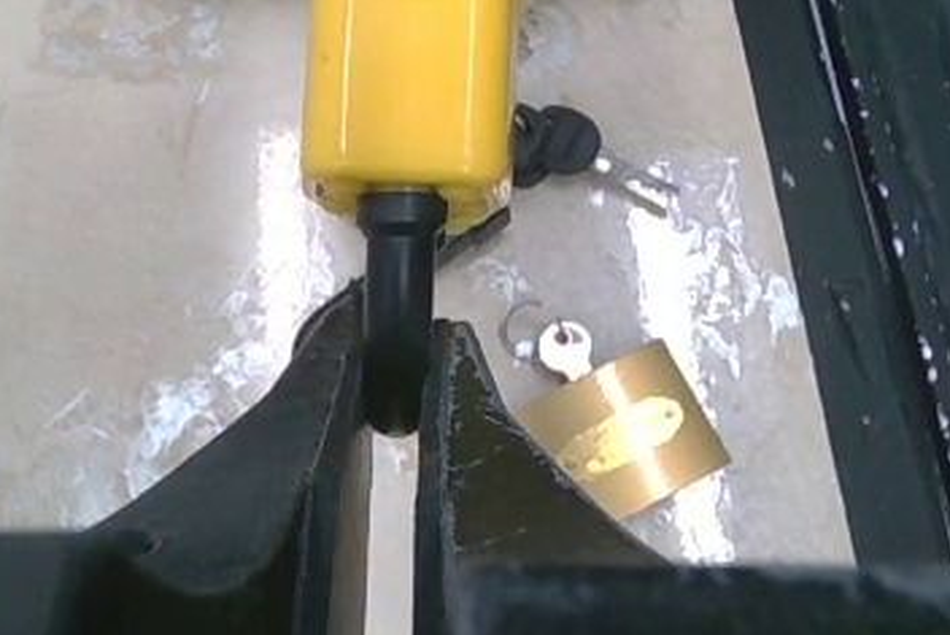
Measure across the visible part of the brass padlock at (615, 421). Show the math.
Actual size ~ 7.2 cm
Endpoints: (558, 321), (660, 499)
Apparent size = sqrt((660 - 558)**2 + (499 - 321)**2) = 205 px
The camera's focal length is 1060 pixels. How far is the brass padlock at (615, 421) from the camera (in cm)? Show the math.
Depth = focal length * actual size / apparent size = 1060 * 7.2 / 205 = 37.2 cm
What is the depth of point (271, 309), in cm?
39.9
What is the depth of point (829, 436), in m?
0.385
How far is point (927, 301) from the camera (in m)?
0.399
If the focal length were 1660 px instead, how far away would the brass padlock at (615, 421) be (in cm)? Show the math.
Depth = focal length * actual size / apparent size = 1660 * 7.2 / 205 = 58.3 cm
